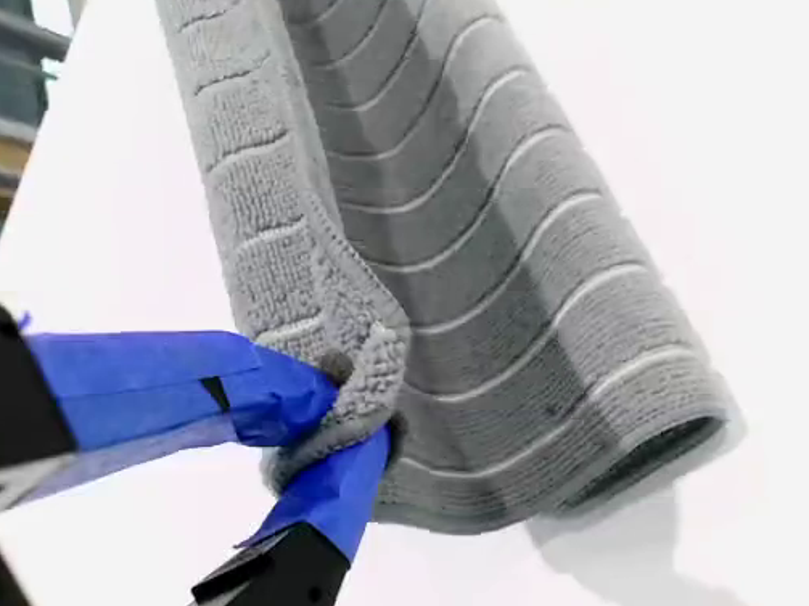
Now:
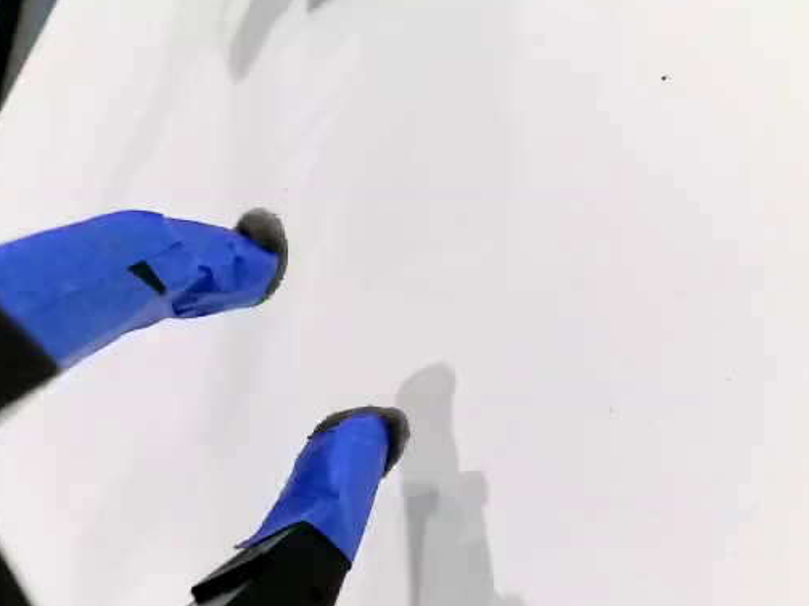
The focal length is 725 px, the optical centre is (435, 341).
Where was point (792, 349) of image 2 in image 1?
out of view
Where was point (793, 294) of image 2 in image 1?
out of view
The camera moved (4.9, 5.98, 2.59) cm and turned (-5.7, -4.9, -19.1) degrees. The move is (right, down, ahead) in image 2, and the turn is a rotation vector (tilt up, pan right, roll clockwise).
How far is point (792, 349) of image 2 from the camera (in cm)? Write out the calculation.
In image 1: out of view, so can't triangulate
Estimated depth ≈ 11.0 cm
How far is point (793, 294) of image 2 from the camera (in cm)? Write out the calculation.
In image 1: out of view, so can't triangulate
Estimated depth ≈ 11.1 cm
